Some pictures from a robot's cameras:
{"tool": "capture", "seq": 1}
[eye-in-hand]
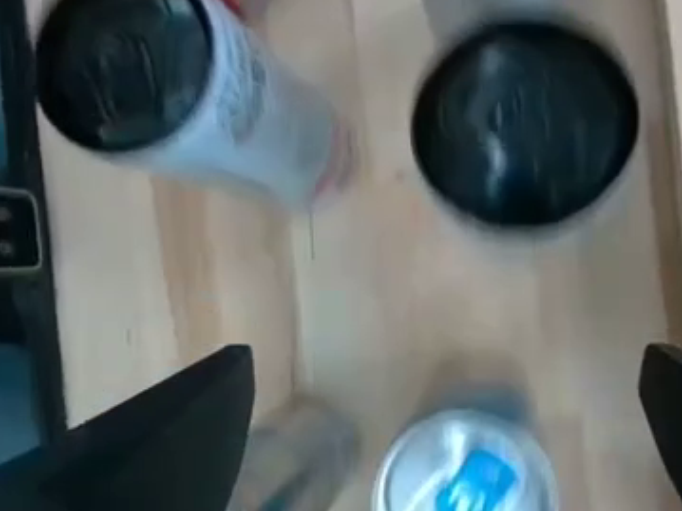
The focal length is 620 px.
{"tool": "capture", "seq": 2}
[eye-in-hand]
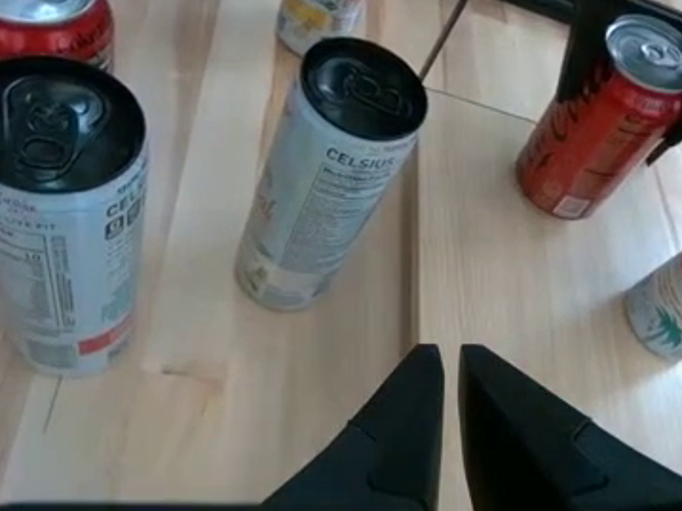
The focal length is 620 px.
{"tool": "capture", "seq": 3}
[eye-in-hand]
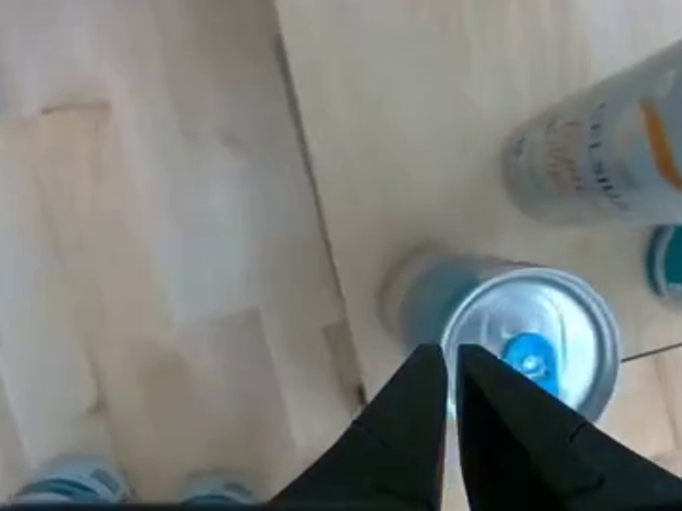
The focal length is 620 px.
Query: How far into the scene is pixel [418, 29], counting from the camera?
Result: Roughly 29.0 cm.
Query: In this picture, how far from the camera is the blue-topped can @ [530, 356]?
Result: Estimated at 16.0 cm.
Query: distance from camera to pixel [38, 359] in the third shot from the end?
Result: Its depth is about 35.9 cm.
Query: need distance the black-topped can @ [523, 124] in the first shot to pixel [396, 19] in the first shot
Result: ~18.8 cm
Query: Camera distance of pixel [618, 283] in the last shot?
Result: Somewhere near 29.7 cm.
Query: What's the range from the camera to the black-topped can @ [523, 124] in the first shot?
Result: Looks like 14.5 cm.
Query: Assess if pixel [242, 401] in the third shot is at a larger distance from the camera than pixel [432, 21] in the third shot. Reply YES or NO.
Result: YES
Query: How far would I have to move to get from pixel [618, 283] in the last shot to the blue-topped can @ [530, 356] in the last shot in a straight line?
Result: I'd say 16.4 cm.
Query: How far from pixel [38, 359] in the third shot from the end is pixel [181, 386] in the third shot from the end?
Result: Just about 31.0 cm.
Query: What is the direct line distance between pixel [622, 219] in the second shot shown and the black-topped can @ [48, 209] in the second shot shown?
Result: The distance is about 37.2 cm.
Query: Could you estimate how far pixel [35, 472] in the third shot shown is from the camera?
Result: Roughly 33.4 cm.
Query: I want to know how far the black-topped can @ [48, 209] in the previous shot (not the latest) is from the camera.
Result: Somewhere near 19.1 cm.
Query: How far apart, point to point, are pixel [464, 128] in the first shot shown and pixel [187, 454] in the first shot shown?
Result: 10.1 cm
